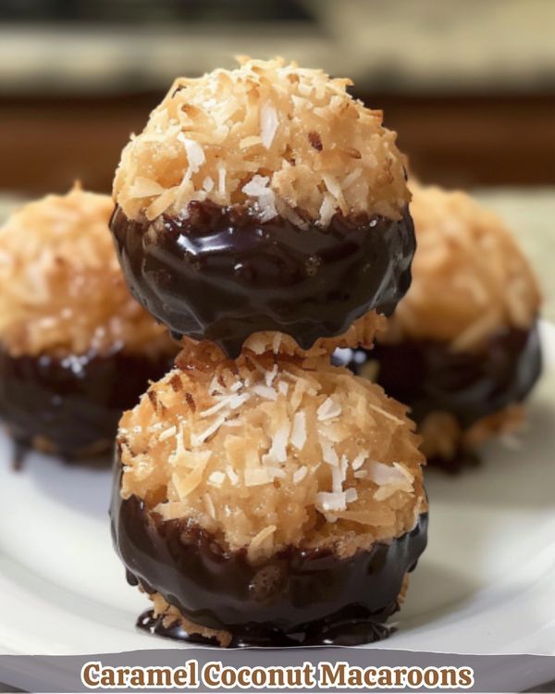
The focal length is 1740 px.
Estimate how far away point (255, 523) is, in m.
0.243
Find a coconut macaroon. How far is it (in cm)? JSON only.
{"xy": [267, 501], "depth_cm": 24.3}
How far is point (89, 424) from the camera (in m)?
0.316
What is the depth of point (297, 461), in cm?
24.5
